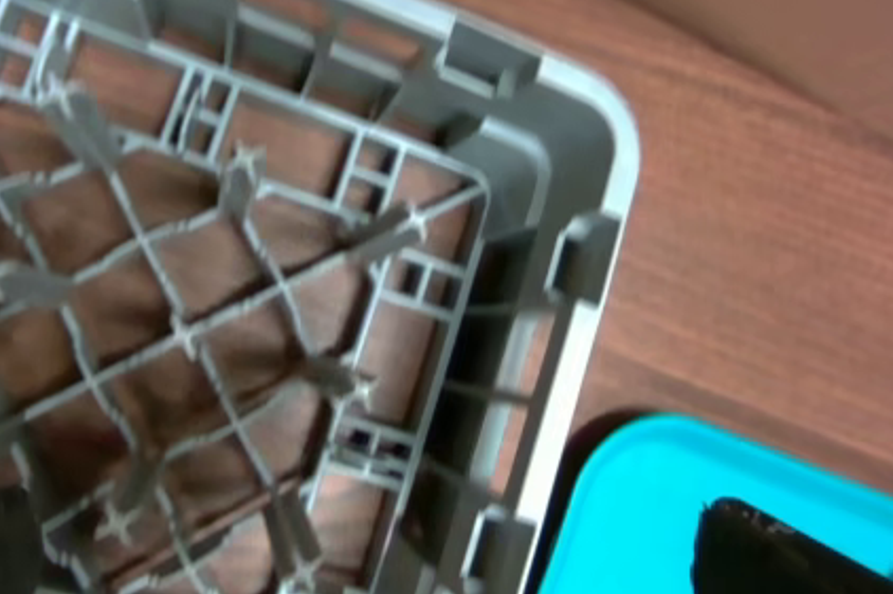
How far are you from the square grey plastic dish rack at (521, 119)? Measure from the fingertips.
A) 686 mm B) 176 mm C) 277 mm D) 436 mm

B

